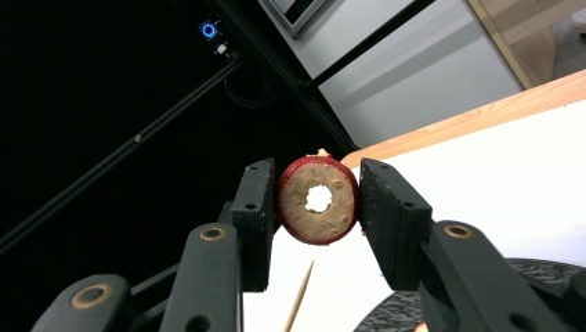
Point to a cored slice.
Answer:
[318, 199]

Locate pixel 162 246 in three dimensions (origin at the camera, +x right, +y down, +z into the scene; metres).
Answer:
(-0.493, 0.308, 1.135)

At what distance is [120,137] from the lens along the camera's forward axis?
1.110 metres

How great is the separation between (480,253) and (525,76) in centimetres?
156.3

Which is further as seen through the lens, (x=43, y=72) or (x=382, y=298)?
(x=43, y=72)

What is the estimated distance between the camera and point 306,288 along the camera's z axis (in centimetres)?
35.4

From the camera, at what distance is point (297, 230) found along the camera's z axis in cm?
10.0

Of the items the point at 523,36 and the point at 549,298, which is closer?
the point at 549,298

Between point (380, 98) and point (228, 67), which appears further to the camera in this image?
point (380, 98)

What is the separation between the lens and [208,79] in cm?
136.1

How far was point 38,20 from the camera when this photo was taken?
102.7 centimetres

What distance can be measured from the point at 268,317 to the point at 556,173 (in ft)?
1.057

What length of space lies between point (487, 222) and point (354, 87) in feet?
4.990

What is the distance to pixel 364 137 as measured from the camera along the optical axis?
1823 millimetres

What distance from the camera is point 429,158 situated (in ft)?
1.253

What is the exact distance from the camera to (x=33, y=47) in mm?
1008

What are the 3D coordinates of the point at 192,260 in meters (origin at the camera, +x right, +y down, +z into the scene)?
(-0.020, 0.019, 0.060)

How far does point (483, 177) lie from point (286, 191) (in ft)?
0.862
